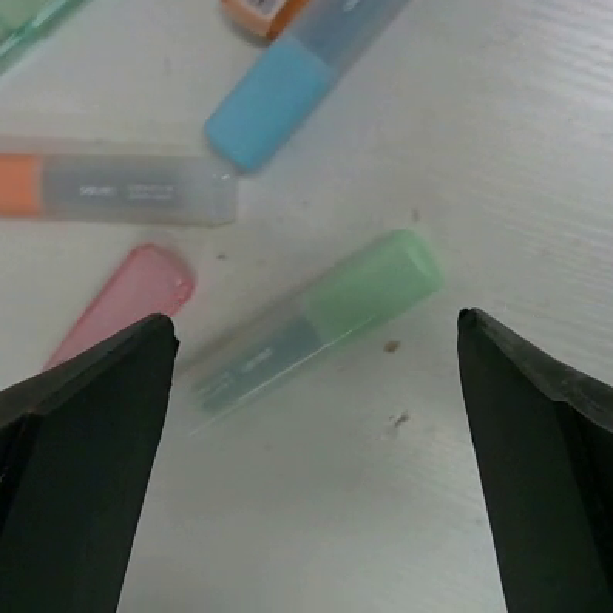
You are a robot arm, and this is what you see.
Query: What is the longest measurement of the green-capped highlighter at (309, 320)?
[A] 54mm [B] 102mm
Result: B
